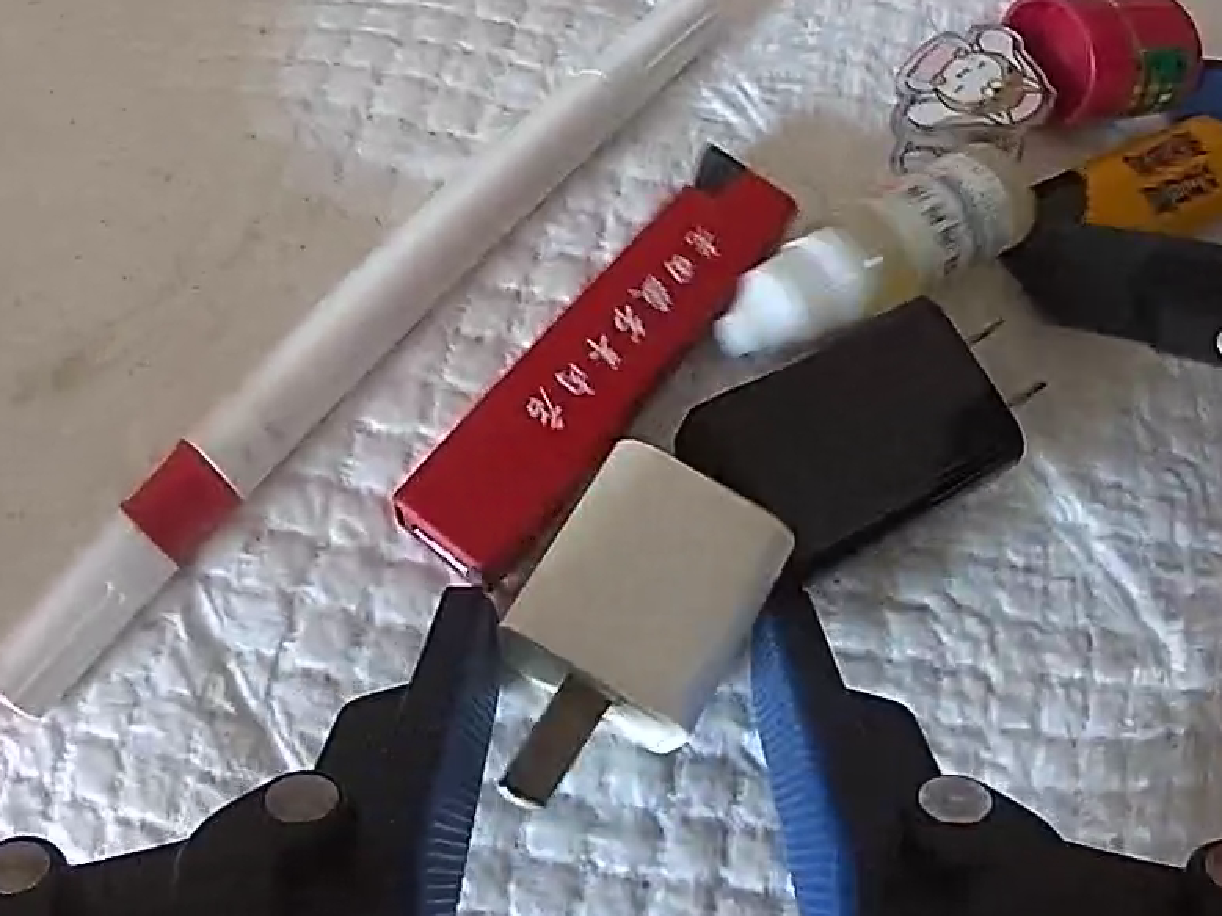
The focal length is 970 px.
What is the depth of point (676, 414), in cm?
14.2
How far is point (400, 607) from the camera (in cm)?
12.7
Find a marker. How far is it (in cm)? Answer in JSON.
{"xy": [444, 240], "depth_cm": 14.2}
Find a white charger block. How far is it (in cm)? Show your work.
Location: (662, 567)
Edge pixels: (593, 685), (713, 483)
Apparent size = √((713 − 593)² + (685 − 483)²) = 235 px
Physical size ≈ 2.7 cm
Depth = focal length × physical size / apparent size = 970 × 2.7 / 235 = 11.1 cm
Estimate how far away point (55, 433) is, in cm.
12.7
